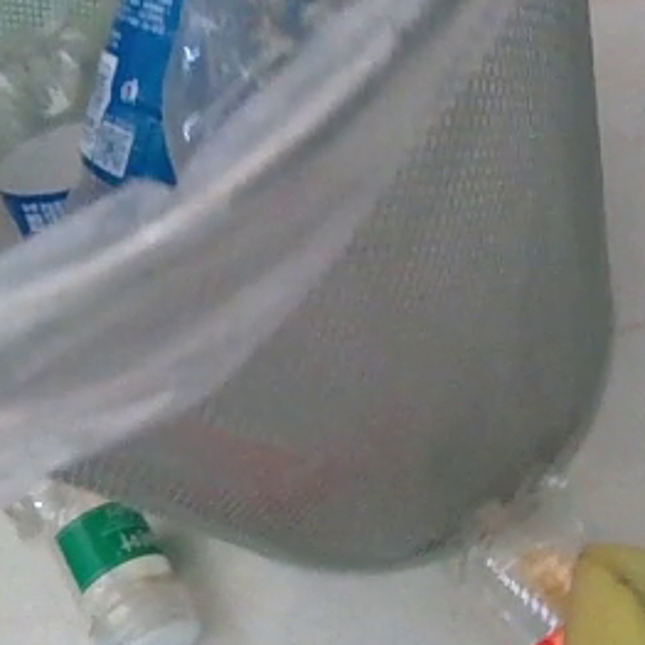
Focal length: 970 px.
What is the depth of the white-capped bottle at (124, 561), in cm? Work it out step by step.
Actual size ≈ 3.7 cm
Edge pixels: (76, 593), (156, 541)
Apparent size = √((156 - 76)² + (593 - 541)²) = 95 px
Depth = focal length · actual size / apparent size = 970 · 3.7 / 95 = 37.8 cm
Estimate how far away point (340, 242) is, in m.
0.155
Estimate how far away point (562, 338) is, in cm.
28.6
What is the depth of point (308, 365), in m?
0.204
